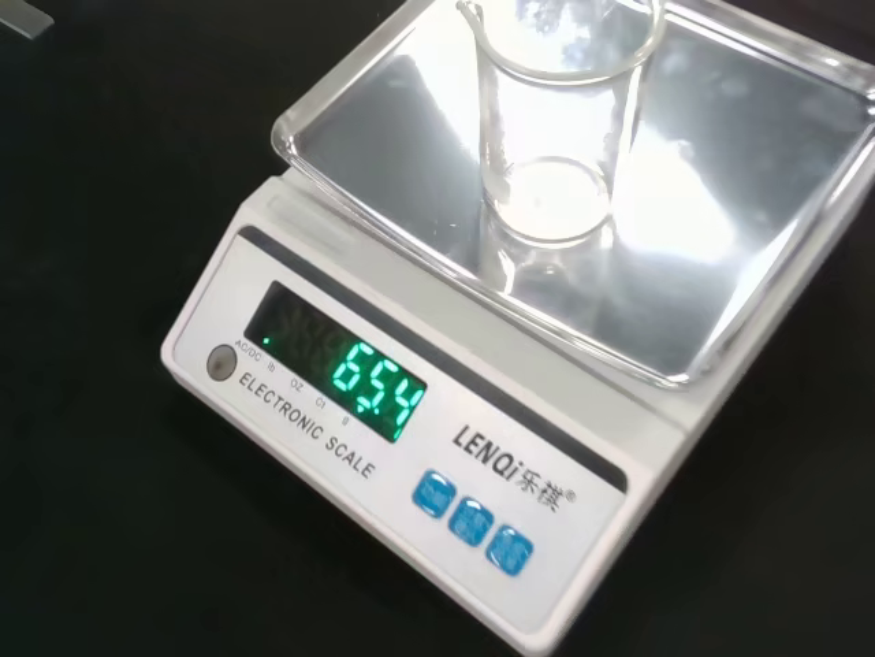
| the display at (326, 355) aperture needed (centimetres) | 2.5 |
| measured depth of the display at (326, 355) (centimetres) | 31.3 |
